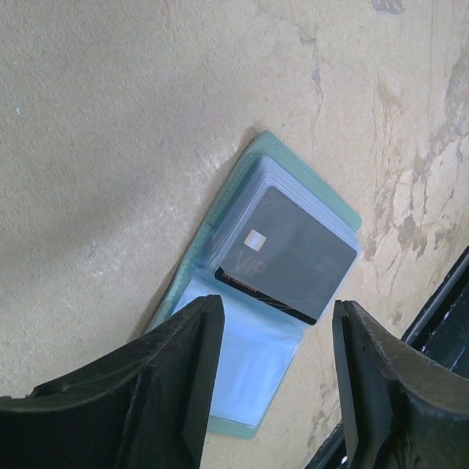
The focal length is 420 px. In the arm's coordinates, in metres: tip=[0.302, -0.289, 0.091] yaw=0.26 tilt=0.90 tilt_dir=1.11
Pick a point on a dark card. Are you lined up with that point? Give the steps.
Dark card: pixel (288, 259)
Where the gripper would land if lowered vertically: (177, 258)
Error right in the picture ≈ 0.055 m
Error up in the picture ≈ -0.005 m
Picture right, in the arm's axes = (cos(yaw), sin(yaw)) = (cos(0.26), sin(0.26)) = (0.966, 0.257)
Picture up, in the arm's axes = (-sin(yaw), cos(yaw)) = (-0.257, 0.966)
Move = error right × picture right + error up × picture up = 0.055 × (0.966, 0.257) + (-0.005) × (-0.257, 0.966) = (0.054, 0.009) m
Target = tip + move = (0.302, -0.289) + (0.054, 0.009) = (0.356, -0.280) m
Length of the move = √(0.054² + 0.009²) = 0.055 m
Lined up (within 0.02 m)? 0.055 ≥ 0.02, so no
